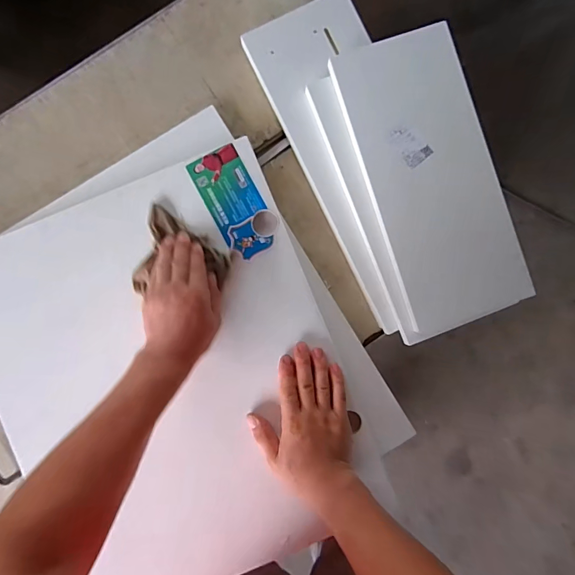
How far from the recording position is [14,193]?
589 millimetres

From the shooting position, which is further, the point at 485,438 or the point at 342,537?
the point at 485,438

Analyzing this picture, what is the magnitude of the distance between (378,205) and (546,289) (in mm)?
1155

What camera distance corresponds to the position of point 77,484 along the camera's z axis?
1.127 feet

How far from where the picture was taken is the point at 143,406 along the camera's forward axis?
0.413m

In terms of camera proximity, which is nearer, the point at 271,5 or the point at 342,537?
the point at 342,537

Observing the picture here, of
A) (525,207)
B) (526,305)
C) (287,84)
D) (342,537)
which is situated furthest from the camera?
(526,305)

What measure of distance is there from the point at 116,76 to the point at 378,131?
0.390m

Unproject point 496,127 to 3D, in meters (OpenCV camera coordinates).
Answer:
(0.801, -0.613, 1.543)

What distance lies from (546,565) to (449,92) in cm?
166.8

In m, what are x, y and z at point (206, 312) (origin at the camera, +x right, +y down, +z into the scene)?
(-0.099, 0.031, 0.489)

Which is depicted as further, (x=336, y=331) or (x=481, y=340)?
(x=481, y=340)

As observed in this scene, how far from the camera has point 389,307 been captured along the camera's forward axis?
0.536m

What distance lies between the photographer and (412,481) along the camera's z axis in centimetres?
142.0

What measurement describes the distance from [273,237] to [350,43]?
27.6 centimetres

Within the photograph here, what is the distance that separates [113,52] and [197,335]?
1.460 ft

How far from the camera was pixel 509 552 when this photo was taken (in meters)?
1.404

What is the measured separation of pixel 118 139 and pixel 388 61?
0.392 m

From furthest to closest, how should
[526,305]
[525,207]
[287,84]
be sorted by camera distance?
[526,305], [525,207], [287,84]

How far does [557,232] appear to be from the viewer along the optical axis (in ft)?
4.219

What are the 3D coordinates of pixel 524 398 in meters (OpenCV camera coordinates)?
(0.863, 0.405, 1.464)

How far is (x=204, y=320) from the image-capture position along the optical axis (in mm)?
487

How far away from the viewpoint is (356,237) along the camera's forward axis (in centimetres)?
53.9
